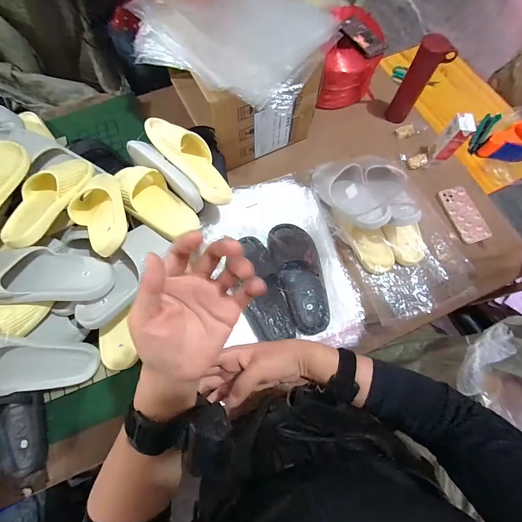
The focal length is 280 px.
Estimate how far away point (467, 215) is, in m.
0.753
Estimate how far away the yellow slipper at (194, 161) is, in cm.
64.5
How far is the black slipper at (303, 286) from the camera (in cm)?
64.0
